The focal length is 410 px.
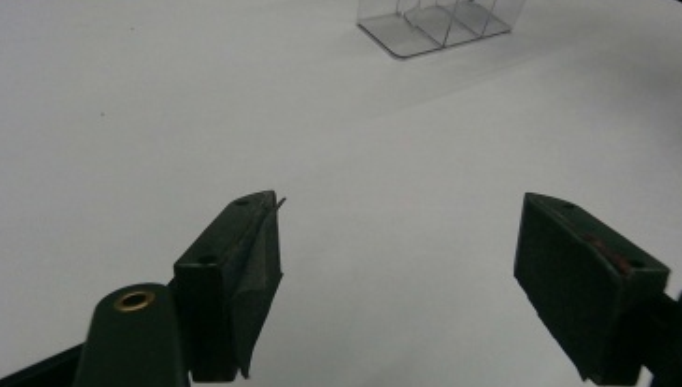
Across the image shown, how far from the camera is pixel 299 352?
152 mm

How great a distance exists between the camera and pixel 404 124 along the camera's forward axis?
248 millimetres

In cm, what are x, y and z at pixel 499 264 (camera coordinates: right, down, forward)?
(7.5, 3.4, 18.8)

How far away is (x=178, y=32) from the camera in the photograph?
28.8 cm

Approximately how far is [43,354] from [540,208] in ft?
0.544

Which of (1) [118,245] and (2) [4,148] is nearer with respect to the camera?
(1) [118,245]

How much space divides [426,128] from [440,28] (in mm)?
91

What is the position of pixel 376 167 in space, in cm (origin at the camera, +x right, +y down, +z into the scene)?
(2.0, -1.4, 22.2)

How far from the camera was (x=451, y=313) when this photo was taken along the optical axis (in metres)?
0.169

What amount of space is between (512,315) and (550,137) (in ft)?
0.452

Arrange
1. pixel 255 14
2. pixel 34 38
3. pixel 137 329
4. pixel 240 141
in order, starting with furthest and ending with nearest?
pixel 255 14 → pixel 34 38 → pixel 240 141 → pixel 137 329

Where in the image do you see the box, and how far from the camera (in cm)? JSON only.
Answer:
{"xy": [440, 21], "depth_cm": 28.6}

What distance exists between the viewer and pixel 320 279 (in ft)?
0.569

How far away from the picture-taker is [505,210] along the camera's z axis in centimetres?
21.2

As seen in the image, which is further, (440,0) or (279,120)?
(440,0)

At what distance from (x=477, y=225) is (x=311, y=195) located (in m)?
0.085

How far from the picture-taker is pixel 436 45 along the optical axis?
0.304 meters

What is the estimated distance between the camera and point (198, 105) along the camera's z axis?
0.785ft
